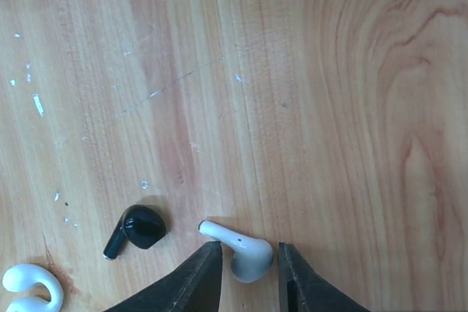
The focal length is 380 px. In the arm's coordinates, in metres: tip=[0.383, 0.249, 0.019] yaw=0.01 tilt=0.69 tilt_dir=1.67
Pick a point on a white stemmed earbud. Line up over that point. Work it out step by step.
White stemmed earbud: at (250, 262)
Spot straight below the gripper: (248, 253)
Error right in the image ≈ 0.001 m
Error up in the image ≈ -0.004 m
Image right, in the arm's axes = (cos(yaw), sin(yaw)) = (cos(0.01), sin(0.01)) = (1.000, 0.010)
Image up, in the arm's axes = (-sin(yaw), cos(yaw)) = (-0.010, 1.000)
Move = error right * image right + error up * image up = 0.001 * (1.000, 0.010) + (-0.004) * (-0.010, 1.000) = (0.001, -0.004) m
Target = tip + move = (0.383, 0.249) + (0.001, -0.004) = (0.384, 0.245) m
Length of the move = sqrt(0.001^2 + (-0.004)^2) = 0.004 m
Lined up already (within 0.02 m)? 0.004 < 0.02, so yes
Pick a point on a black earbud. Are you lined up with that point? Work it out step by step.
Black earbud: at (142, 227)
Spot straight below the gripper: (248, 253)
Error right in the image ≈ -0.041 m
Error up in the image ≈ 0.010 m
Image right, in the arm's axes = (cos(yaw), sin(yaw)) = (cos(0.01), sin(0.01)) = (1.000, 0.010)
Image up, in the arm's axes = (-sin(yaw), cos(yaw)) = (-0.010, 1.000)
Move = error right * image right + error up * image up = -0.041 * (1.000, 0.010) + 0.010 * (-0.010, 1.000) = (-0.041, 0.010) m
Target = tip + move = (0.383, 0.249) + (-0.041, 0.010) = (0.342, 0.259) m
Length of the move = sqrt((-0.041)^2 + 0.010^2) = 0.042 m
Lined up (within 0.02 m)? 0.042 >= 0.02, so no
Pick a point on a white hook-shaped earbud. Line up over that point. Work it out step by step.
White hook-shaped earbud: at (20, 276)
Spot straight below the gripper: (248, 253)
Error right in the image ≈ -0.098 m
Error up in the image ≈ -0.013 m
Image right, in the arm's axes = (cos(yaw), sin(yaw)) = (cos(0.01), sin(0.01)) = (1.000, 0.010)
Image up, in the arm's axes = (-sin(yaw), cos(yaw)) = (-0.010, 1.000)
Move = error right * image right + error up * image up = -0.098 * (1.000, 0.010) + (-0.013) * (-0.010, 1.000) = (-0.098, -0.014) m
Target = tip + move = (0.383, 0.249) + (-0.098, -0.014) = (0.285, 0.235) m
Length of the move = sqrt((-0.098)^2 + (-0.014)^2) = 0.099 m
Lined up already (within 0.02 m)? 0.099 >= 0.02, so no
